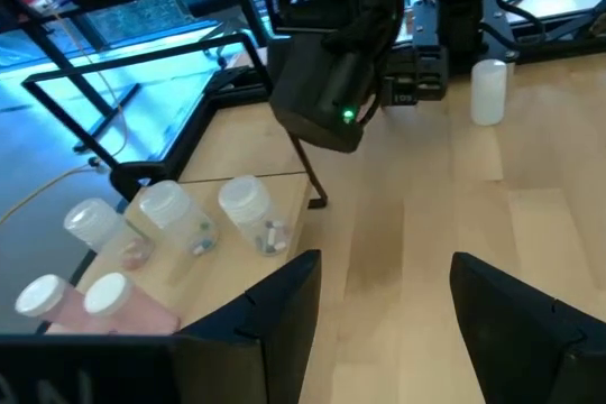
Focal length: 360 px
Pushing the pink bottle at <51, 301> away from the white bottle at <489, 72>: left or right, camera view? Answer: left
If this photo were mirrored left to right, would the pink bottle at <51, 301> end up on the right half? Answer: yes
